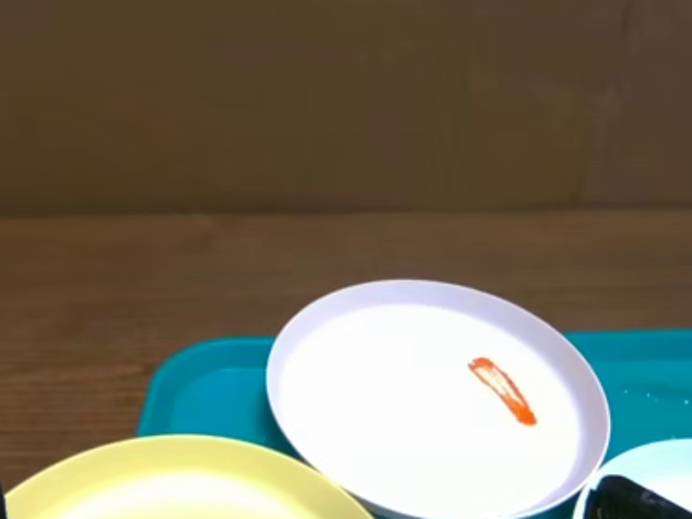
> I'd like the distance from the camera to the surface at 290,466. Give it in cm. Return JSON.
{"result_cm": 28.0}
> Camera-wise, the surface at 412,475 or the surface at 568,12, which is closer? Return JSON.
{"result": "surface at 412,475"}
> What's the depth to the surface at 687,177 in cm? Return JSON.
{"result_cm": 66.5}
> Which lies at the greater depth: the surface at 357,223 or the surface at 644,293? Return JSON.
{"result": "surface at 357,223"}
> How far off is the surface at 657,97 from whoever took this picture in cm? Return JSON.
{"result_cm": 61.7}
